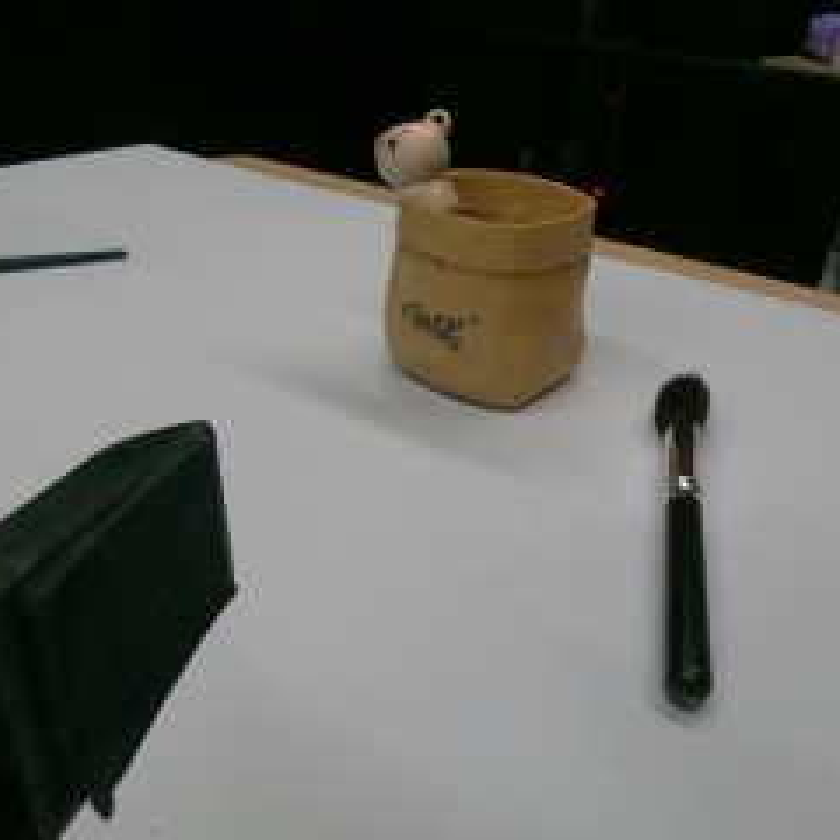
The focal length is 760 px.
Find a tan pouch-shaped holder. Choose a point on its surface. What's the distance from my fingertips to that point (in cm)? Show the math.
Where the fingertips would meet: at (587, 464), depth ≈ 11.2 cm
Tan pouch-shaped holder: at (484, 302), depth ≈ 28.2 cm
Forward = object depth - fingertip depth = 28.2 - 11.2 = 17.0 cm
Right of the fingertips ≈ -2.5 cm
Down from the fingertips ≈ -5.0 cm
Total distance = √(forward² + right² + down²) = √(17.0² + (-2.5)² + (-5.0)²) = 17.9 cm
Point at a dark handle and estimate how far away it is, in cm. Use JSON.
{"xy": [691, 670], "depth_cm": 18.2}
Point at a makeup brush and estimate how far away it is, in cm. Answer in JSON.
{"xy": [680, 411], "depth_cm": 28.5}
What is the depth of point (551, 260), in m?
0.280
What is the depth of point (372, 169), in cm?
157.5
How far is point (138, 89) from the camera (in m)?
1.336
